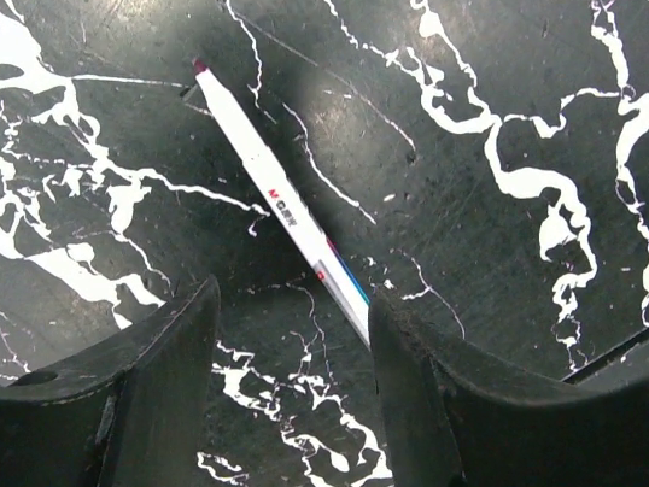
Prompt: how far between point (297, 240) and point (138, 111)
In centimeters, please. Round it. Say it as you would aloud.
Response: seven centimetres

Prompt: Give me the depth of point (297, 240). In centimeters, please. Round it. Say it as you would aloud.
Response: sixteen centimetres

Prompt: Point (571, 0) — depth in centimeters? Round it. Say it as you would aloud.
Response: fifteen centimetres

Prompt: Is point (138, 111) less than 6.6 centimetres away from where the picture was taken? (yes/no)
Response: no

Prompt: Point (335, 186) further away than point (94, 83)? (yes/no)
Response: yes

